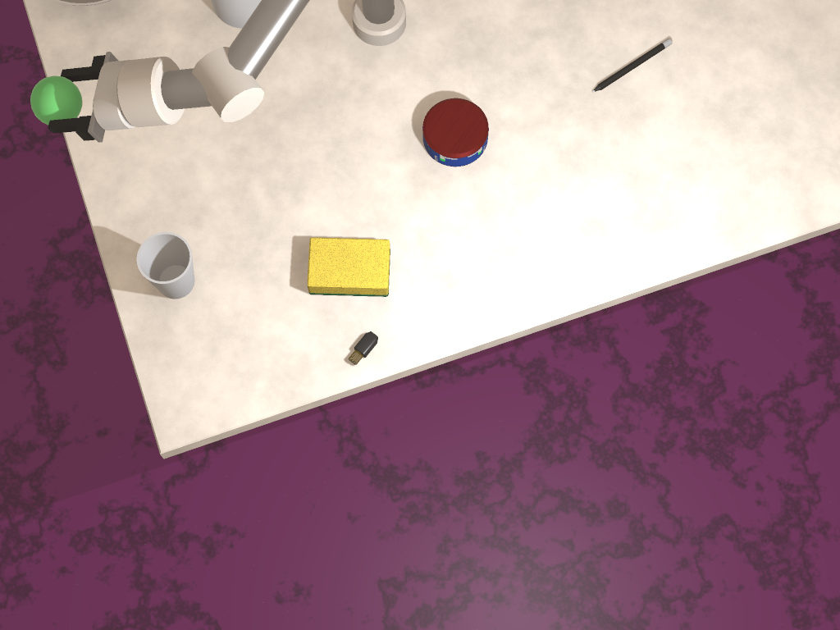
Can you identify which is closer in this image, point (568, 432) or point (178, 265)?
point (178, 265)

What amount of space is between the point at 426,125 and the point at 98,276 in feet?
3.349

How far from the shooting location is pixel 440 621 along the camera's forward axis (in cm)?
246.5

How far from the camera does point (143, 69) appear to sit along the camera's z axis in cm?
155.9

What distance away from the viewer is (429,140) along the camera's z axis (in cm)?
185.5

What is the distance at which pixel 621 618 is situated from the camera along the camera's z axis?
246.4 cm

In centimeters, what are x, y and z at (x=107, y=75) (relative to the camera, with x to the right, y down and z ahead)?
(-34.3, -26.2, 159.0)

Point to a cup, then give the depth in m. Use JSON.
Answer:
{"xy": [167, 264], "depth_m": 1.829}

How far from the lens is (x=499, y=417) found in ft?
8.457

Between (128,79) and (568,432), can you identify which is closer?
(128,79)

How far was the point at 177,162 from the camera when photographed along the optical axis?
6.186ft

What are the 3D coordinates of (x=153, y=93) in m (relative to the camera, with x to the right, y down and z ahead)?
(-0.285, -0.237, 1.551)

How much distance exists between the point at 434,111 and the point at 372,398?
838 mm

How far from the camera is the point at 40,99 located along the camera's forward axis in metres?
1.607

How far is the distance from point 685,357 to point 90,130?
4.443 feet

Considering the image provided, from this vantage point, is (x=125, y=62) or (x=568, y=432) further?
(x=568, y=432)

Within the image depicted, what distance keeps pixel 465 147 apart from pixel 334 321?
28.0cm

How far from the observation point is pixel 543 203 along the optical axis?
1.863 m

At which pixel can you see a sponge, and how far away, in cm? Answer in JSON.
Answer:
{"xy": [349, 267], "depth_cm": 180.1}
